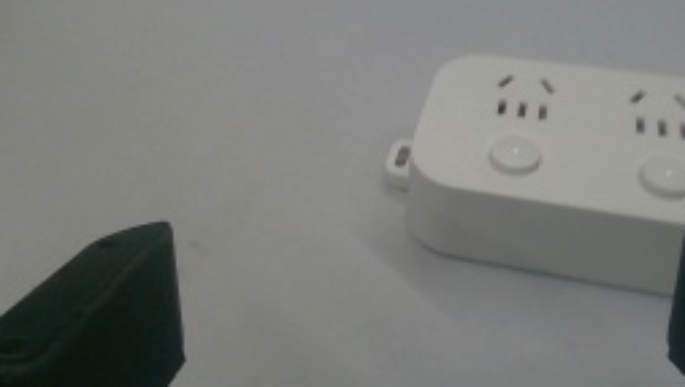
Which sits further from the lens, the surface at <171, 207> or the surface at <643, 301>?
=> The surface at <171, 207>.
From the camera's point of view, which is nearer: the power strip seen at <656, 163> or the surface at <380, 152>?
=> The power strip seen at <656, 163>.
Next, the distance between the surface at <594, 336> and the power strip seen at <656, 163>. A rough figure will do.
=> 2in.
The surface at <626, 382> is how far from the camera? A rough figure will do.
=> 6in.
